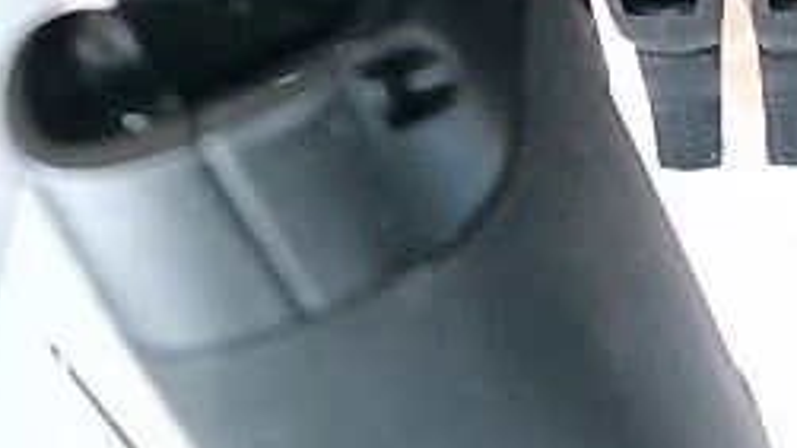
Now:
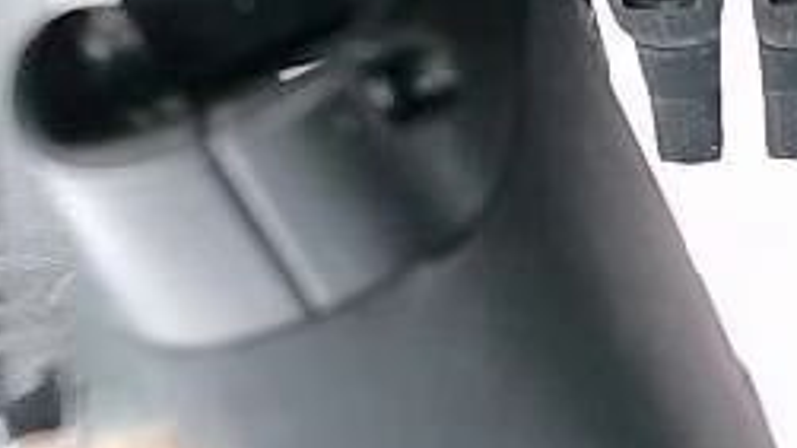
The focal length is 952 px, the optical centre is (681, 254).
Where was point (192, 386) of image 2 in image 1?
on the gripper
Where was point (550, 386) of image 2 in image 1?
on the gripper
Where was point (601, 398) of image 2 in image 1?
on the gripper
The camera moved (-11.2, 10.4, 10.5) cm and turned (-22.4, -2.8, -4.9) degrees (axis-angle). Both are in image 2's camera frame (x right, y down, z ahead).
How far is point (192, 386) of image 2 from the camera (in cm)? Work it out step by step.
In image 1: it moves with the camera, so can't triangulate
Estimated depth: about 6.6 cm
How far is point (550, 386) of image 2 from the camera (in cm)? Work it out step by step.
In image 1: it moves with the camera, so can't triangulate
Estimated depth: about 6.9 cm
